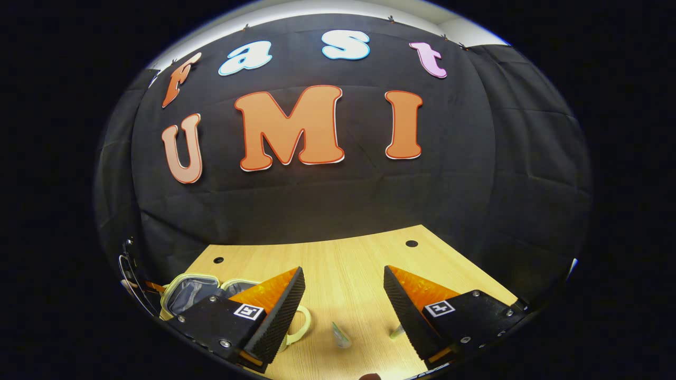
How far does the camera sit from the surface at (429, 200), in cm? 74.3 cm.
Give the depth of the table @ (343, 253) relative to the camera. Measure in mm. 641 mm.
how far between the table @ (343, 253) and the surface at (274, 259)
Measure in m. 0.283 m.
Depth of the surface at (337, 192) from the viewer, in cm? 64.6 cm.
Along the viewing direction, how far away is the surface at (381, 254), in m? 0.615 m.
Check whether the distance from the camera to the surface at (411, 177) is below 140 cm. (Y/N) Y.
